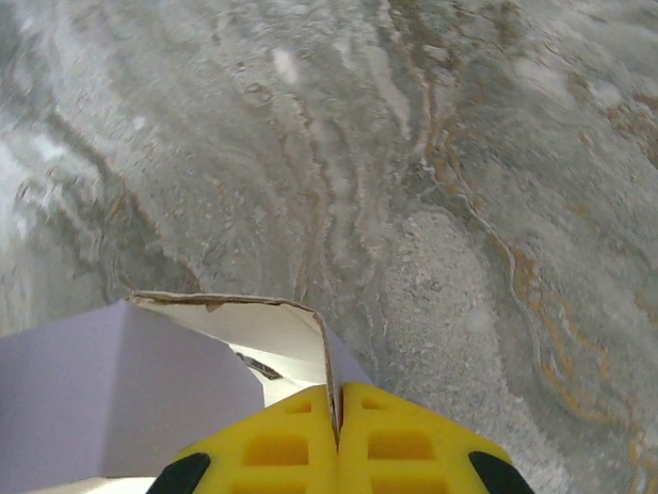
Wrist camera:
Estimate the distance between the camera and the spot at pixel (434, 117). Tell me briefly. The spot at pixel (434, 117) sits 23.7 cm from the camera.
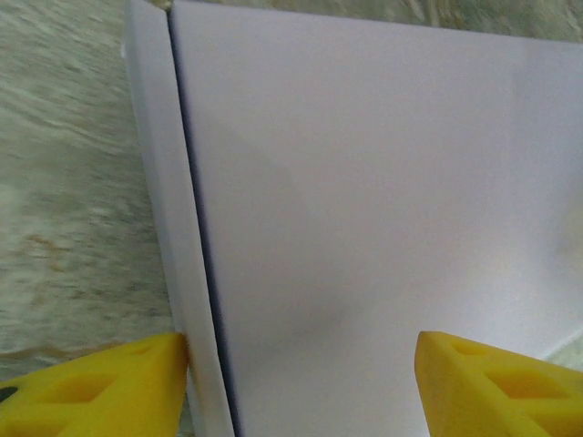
Estimate the distance between the camera and the spot at pixel (66, 401). Tell me briefly. The spot at pixel (66, 401) sits 6.9 cm from the camera.
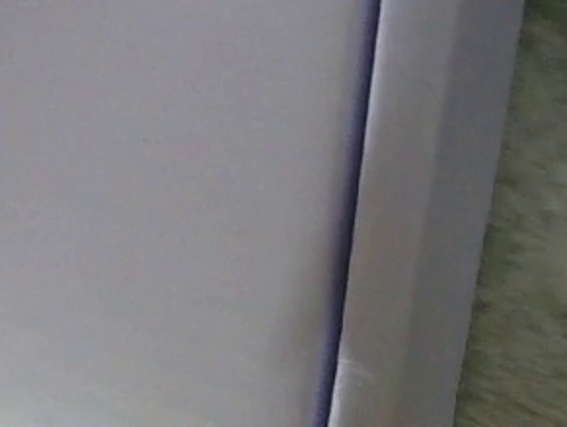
Estimate the distance between the camera and the spot at pixel (80, 215). Tell me briefly. The spot at pixel (80, 215) sits 11.1 cm from the camera.
